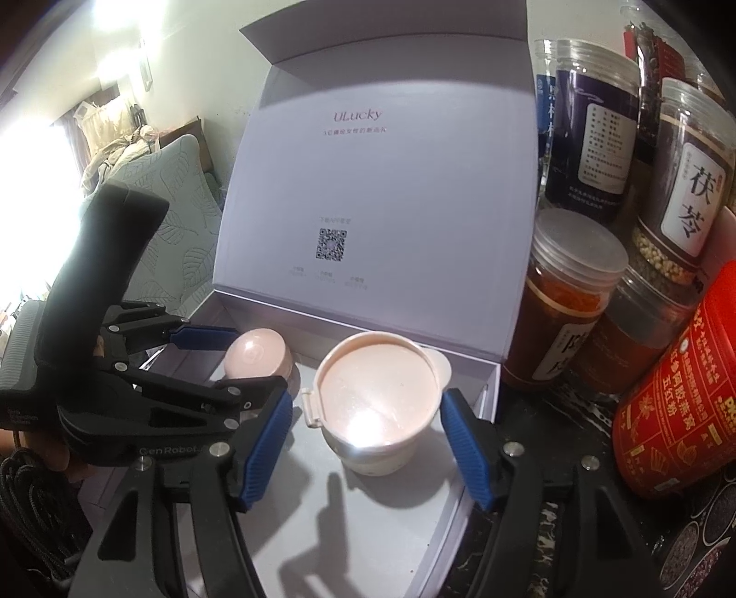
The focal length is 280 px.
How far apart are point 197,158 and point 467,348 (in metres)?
0.899

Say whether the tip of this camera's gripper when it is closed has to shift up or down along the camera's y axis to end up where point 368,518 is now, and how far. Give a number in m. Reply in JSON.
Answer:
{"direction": "down", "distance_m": 0.084}

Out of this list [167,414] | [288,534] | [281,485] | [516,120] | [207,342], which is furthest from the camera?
[207,342]

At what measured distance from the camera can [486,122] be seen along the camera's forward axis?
12.1cm

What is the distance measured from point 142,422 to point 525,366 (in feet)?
0.683

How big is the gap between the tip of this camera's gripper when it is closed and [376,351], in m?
0.022

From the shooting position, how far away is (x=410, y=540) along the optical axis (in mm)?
127

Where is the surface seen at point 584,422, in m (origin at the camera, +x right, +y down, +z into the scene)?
(0.165, 0.078, 0.155)

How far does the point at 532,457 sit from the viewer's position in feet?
0.218

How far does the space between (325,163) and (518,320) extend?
153mm

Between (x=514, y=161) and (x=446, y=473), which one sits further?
(x=446, y=473)

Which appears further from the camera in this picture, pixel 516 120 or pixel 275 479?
pixel 275 479

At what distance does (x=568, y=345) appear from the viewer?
0.135 meters

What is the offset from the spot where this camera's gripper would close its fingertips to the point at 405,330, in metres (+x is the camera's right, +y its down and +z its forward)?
(0.021, -0.030, 0.026)

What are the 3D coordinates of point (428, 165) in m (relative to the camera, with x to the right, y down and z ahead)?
(0.035, -0.085, 0.138)

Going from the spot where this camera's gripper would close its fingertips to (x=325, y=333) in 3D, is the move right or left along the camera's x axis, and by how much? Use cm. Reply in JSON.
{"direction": "left", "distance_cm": 2.7}

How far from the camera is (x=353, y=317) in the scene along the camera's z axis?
0.167m

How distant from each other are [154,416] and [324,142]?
7.24 inches

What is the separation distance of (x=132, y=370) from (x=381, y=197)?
6.29 inches

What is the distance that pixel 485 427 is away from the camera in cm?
8.7

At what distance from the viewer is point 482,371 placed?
14.7 cm

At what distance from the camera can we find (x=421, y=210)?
143 millimetres

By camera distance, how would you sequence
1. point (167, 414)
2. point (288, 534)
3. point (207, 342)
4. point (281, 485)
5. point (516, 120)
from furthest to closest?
point (207, 342)
point (281, 485)
point (288, 534)
point (516, 120)
point (167, 414)

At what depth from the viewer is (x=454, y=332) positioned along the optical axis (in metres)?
0.145

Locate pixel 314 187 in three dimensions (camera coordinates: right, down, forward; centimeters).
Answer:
(-3.3, -8.4, 16.7)

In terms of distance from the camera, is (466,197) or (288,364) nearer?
(466,197)

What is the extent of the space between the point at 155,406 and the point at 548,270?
0.628ft
